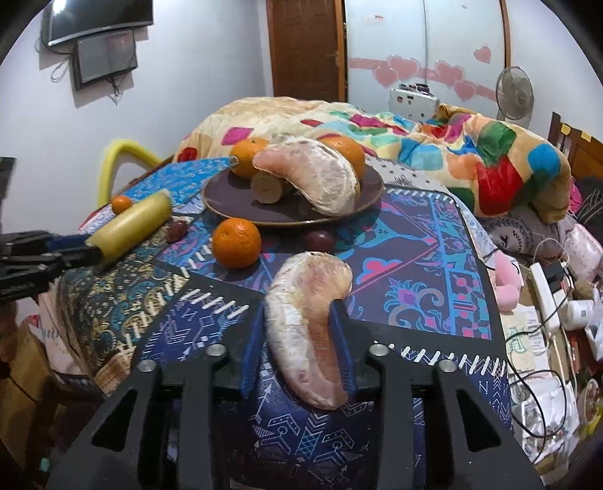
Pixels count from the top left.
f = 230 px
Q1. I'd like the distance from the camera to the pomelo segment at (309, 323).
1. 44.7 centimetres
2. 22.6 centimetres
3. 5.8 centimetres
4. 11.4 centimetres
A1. 4.

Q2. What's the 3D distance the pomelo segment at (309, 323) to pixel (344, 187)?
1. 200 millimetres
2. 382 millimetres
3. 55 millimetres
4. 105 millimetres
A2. 4.

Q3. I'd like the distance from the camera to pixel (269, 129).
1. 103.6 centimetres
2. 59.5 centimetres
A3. 2.

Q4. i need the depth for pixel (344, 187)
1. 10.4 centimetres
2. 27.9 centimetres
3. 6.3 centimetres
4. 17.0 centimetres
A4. 4.

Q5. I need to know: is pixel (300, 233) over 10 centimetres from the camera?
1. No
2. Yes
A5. 2.

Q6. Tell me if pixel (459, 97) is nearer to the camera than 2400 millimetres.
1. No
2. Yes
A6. 2.

